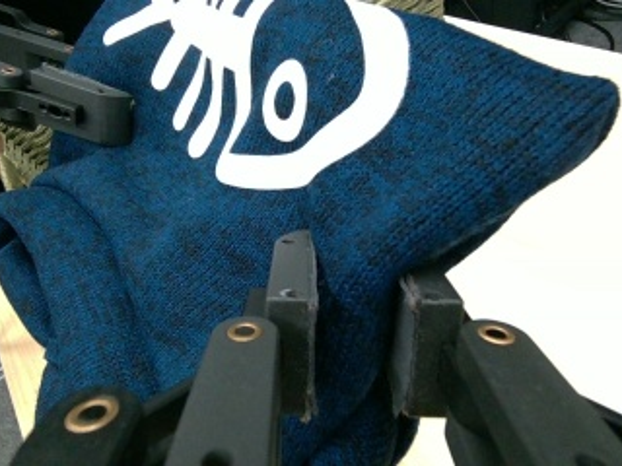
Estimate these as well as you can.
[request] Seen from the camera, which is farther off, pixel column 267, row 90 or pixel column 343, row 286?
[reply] pixel column 267, row 90
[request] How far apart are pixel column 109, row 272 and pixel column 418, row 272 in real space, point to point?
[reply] 125 mm
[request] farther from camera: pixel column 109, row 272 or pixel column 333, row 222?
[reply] pixel column 109, row 272
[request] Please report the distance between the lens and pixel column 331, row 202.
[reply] 93 mm
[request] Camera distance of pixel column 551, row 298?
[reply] 282 mm
